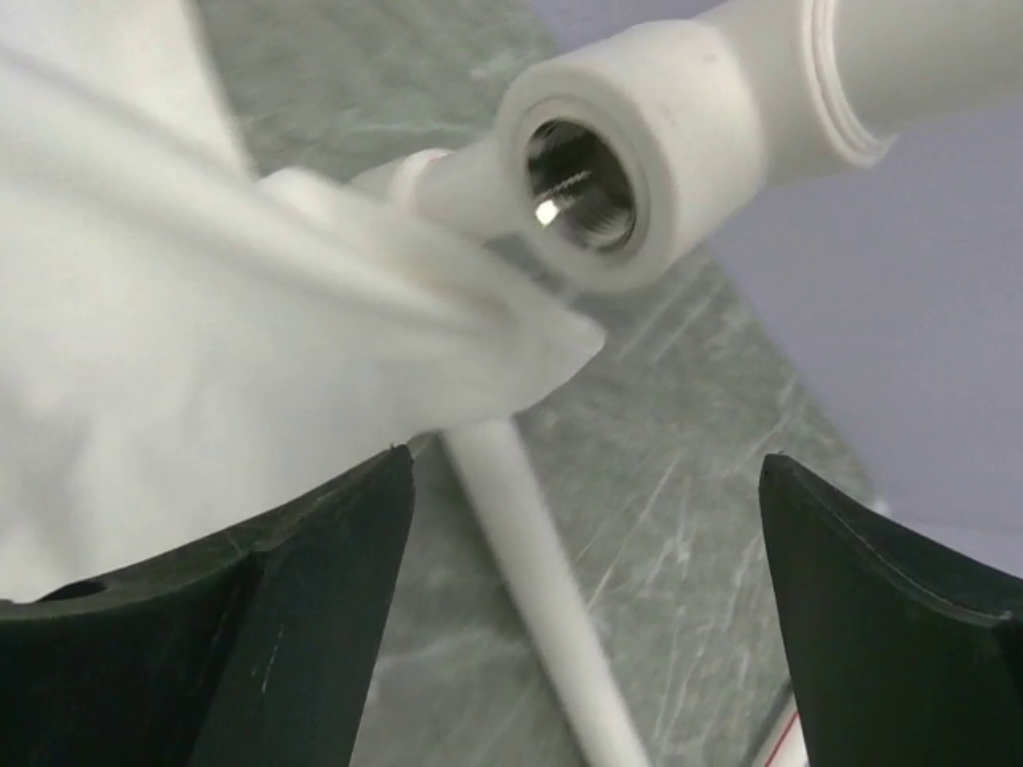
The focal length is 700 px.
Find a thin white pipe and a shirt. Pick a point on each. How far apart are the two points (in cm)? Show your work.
Thin white pipe: pixel (536, 576), depth: about 26.4 cm
Shirt: pixel (112, 320), depth: about 18.4 cm
Difference in the image plane: about 13.9 cm
Depth difference = 26.4 - 18.4 = 8.0 cm
Straight-line distance = sqrt(difference in the image plane^2 + depth difference^2) = sqrt(13.9^2 + 8.0^2) = 16.0 cm
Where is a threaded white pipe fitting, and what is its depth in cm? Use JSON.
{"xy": [624, 160], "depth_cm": 10.4}
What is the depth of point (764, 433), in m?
0.422
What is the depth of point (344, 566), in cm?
11.0
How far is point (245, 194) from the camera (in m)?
0.204
